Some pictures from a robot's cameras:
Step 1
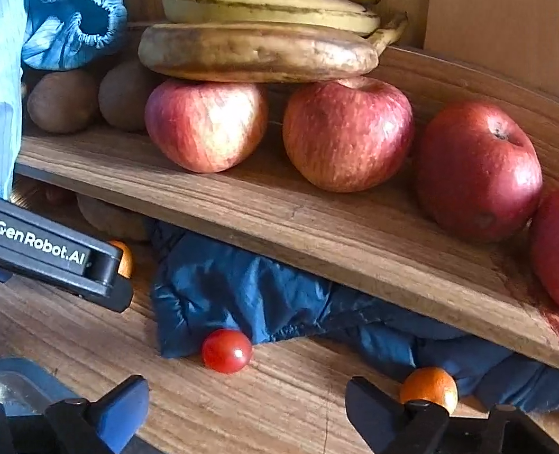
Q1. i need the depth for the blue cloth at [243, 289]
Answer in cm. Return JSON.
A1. {"estimate_cm": 19.9}

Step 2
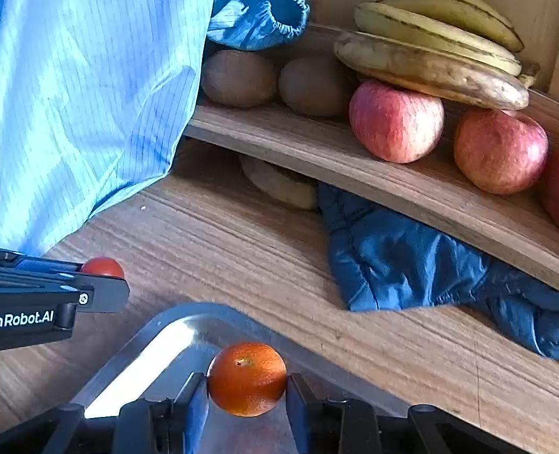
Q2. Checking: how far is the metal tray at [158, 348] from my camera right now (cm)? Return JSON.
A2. {"estimate_cm": 21.2}

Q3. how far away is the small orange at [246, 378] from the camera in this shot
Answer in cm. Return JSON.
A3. {"estimate_cm": 12.8}

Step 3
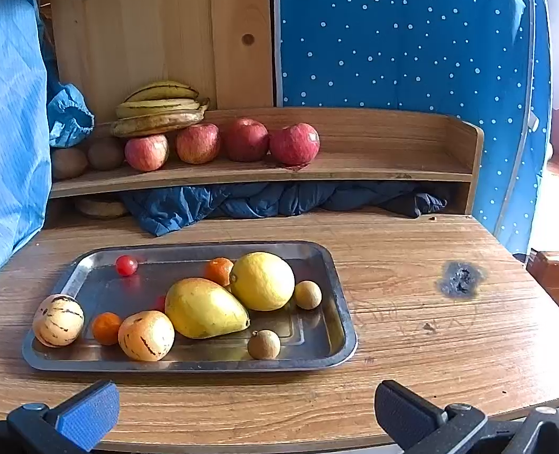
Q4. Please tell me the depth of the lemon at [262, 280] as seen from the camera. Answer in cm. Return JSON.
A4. {"estimate_cm": 35.0}

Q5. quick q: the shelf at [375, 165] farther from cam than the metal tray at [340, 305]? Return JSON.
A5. {"estimate": true}

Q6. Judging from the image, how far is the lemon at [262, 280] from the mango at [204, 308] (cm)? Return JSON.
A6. {"estimate_cm": 5.9}

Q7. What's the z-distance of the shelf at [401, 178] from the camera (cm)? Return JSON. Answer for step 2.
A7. {"estimate_cm": 25.5}

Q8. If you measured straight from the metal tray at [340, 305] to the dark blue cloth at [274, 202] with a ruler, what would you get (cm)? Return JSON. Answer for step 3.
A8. {"estimate_cm": 23.9}

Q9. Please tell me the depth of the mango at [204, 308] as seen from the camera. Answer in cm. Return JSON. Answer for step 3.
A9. {"estimate_cm": 32.1}

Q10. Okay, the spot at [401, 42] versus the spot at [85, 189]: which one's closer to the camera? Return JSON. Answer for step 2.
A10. {"estimate": "spot at [401, 42]"}

